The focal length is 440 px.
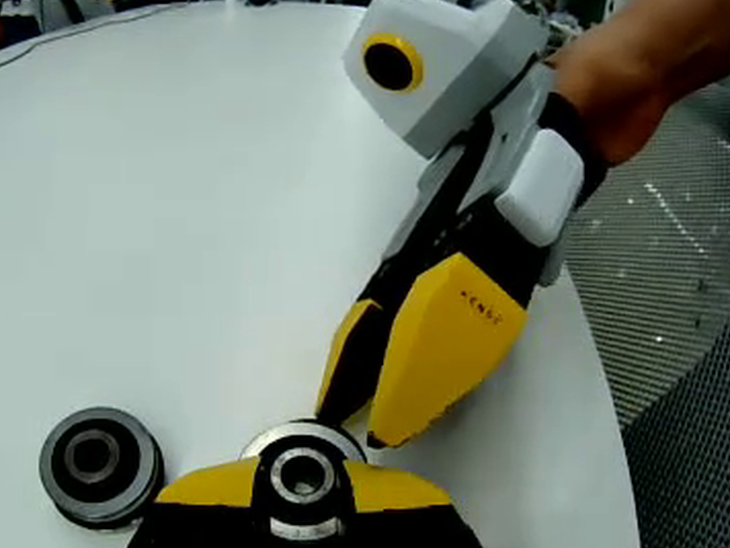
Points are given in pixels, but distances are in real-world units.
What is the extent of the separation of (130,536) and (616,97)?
10.15 inches

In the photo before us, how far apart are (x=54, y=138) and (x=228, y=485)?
15.27 inches

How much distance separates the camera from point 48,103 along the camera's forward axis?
0.395 m

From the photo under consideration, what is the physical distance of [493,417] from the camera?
6.70 inches

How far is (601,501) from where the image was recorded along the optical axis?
0.464ft

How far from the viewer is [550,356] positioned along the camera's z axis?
201 millimetres

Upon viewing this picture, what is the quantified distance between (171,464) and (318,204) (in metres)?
0.186

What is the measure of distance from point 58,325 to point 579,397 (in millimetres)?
249

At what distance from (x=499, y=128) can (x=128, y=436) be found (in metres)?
0.164

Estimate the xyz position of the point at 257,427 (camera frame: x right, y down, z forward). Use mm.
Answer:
(-39, 58, 152)

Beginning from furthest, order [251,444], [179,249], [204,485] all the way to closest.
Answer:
[179,249], [251,444], [204,485]

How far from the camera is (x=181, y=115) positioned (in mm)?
374

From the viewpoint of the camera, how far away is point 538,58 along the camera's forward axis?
0.522 ft

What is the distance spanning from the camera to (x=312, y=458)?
125mm

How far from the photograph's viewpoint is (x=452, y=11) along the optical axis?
0.142m

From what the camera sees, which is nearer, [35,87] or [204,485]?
[204,485]

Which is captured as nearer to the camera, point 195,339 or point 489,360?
point 489,360

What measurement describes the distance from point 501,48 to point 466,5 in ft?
0.115

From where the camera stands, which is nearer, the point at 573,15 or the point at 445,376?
the point at 445,376

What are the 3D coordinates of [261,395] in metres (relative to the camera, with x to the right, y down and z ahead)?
(-0.040, 0.048, 0.163)

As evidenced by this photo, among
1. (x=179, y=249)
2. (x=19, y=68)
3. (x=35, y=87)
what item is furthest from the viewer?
(x=19, y=68)

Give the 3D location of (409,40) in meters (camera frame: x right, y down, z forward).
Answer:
(0.020, -0.091, 0.153)

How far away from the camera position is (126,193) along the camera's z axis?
258 millimetres
